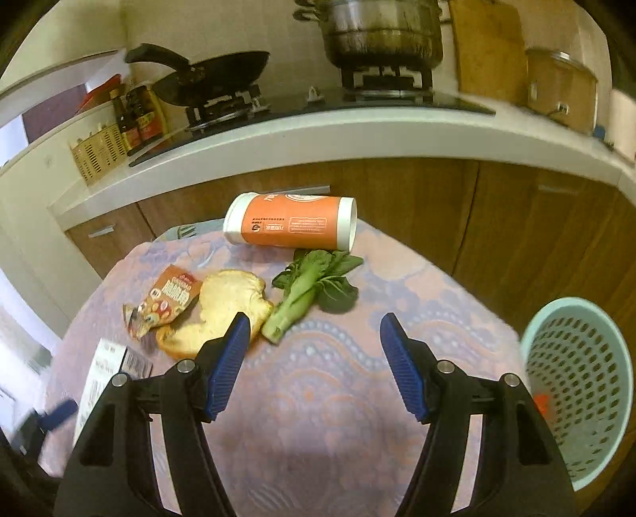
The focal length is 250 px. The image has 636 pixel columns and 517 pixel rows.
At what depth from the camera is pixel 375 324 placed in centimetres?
18.8

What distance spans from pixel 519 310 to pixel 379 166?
23.99 inches

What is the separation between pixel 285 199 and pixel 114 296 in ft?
0.921

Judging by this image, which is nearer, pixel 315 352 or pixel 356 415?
pixel 356 415

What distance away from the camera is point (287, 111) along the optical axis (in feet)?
1.097

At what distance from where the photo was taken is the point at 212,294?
20.9cm

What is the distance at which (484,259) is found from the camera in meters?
0.410

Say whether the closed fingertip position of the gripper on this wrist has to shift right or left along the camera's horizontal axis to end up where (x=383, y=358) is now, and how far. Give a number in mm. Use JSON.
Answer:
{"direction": "right", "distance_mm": 48}

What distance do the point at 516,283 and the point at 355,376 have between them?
54.5cm

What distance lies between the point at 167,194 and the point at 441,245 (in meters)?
0.490

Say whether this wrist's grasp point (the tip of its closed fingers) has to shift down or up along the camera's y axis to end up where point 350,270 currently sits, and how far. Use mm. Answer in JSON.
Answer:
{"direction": "up", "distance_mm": 26}

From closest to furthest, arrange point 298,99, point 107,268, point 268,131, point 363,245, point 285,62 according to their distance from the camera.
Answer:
point 363,245 → point 268,131 → point 298,99 → point 107,268 → point 285,62

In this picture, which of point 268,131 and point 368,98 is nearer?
point 268,131

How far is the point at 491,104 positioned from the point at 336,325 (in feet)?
2.134

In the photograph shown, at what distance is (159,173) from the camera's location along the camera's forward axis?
0.315 m

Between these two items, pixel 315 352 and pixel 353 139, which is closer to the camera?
pixel 315 352

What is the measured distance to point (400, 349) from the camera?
0.288ft

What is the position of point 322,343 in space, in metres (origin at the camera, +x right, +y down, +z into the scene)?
(0.004, 0.066, 0.183)

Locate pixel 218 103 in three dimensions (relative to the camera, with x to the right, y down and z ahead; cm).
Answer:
(-25.1, -39.7, 49.6)

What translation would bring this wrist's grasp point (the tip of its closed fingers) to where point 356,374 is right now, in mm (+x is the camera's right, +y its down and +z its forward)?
(28, 47, 32)

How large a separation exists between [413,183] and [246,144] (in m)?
0.236

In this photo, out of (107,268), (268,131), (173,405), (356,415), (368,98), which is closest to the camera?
(173,405)

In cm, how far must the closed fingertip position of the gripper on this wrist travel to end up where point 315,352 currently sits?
6.1

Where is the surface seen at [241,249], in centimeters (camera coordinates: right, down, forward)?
(-8.7, -1.1, 27.3)

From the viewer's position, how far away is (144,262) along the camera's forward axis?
0.285 meters

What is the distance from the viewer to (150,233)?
16.74 inches

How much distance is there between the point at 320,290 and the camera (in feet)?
0.651
